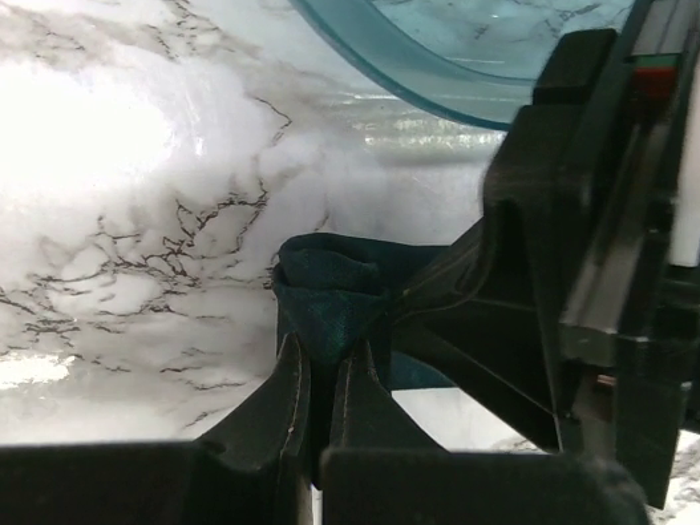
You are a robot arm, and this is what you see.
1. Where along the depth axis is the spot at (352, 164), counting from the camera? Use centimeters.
Around 19.3 centimeters.
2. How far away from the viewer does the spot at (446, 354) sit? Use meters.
Around 0.166 meters.
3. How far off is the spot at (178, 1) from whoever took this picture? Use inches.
Around 6.5 inches.
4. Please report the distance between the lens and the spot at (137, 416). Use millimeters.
Around 180 millimeters.
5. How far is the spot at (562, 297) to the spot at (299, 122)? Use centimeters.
Around 12.2 centimeters.
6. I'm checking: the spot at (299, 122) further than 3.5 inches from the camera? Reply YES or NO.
YES.
